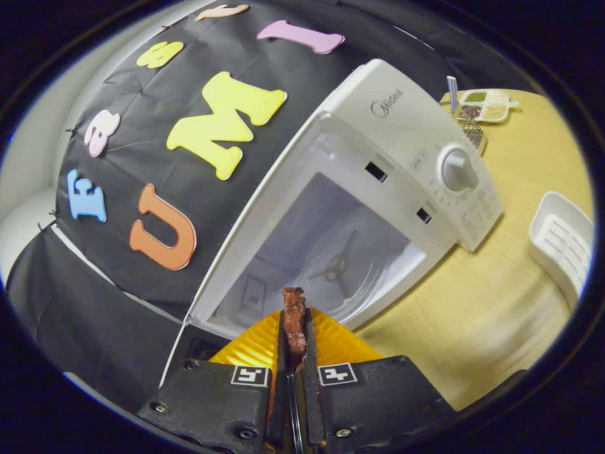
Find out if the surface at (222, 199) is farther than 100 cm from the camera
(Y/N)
N.
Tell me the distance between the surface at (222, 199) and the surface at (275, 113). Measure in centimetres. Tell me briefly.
roughly 35.8 cm
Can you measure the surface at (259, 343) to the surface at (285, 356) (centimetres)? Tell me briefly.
I'd say 1.7 cm.
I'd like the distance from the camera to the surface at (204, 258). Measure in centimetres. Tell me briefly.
Roughly 69.2 cm.
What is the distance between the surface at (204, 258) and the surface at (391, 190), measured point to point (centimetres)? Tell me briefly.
Just about 71.7 cm.
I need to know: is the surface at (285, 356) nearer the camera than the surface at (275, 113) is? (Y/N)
Y.
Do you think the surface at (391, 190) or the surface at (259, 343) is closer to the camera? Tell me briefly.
The surface at (259, 343) is the nearer one.
